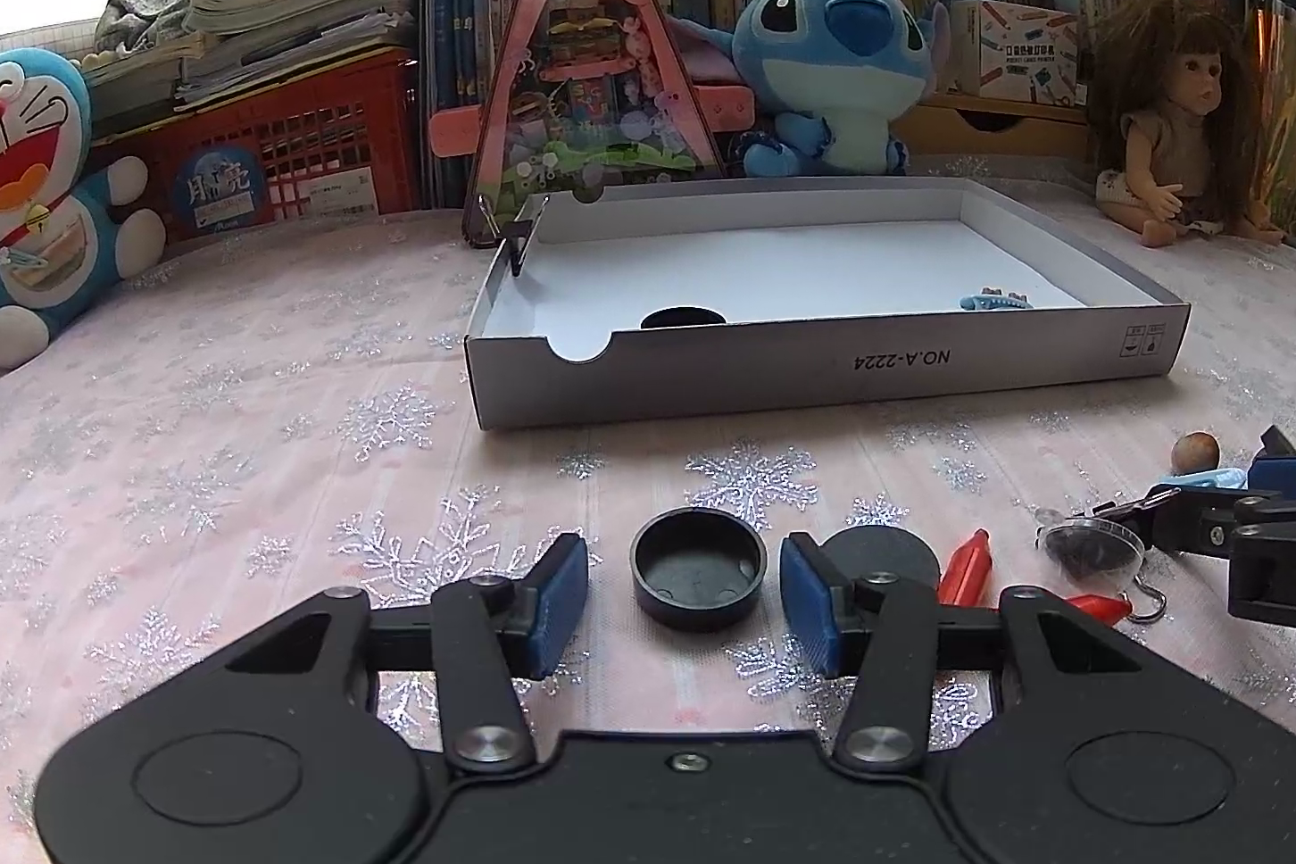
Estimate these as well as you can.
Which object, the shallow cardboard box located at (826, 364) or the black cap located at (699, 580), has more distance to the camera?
shallow cardboard box
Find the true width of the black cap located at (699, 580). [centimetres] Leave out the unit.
3.3
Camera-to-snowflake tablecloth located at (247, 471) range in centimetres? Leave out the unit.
20.3
